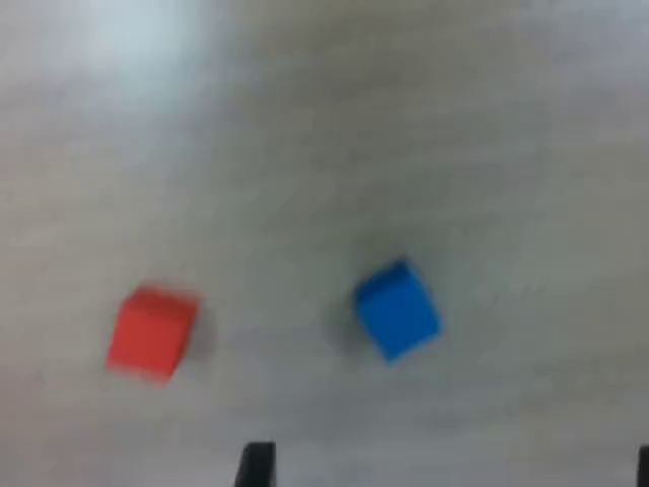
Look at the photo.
Operator: how far away is the blue cube at column 395, row 309 from the red cube at column 156, row 317
A: 5.4 cm
B: 9.1 cm
Robot: B
Operator: Camera-to-blue cube at column 395, row 309 range?
A: 23.4 cm
B: 49.6 cm
C: 11.1 cm
Robot: A
Operator: From this photo, how wide is the red cube at column 156, row 317?
A: 5.4 cm
B: 0.7 cm
C: 1.4 cm
D: 2.8 cm
Robot: D
Operator: teleop here, will the blue cube at column 395, row 309 fit between the pads at 5 cm open?
A: No
B: Yes
Robot: B
Operator: What depth would a depth sensor at the camera report for the red cube at column 156, row 317?
A: 10.9 cm
B: 23.6 cm
C: 5.0 cm
Robot: B
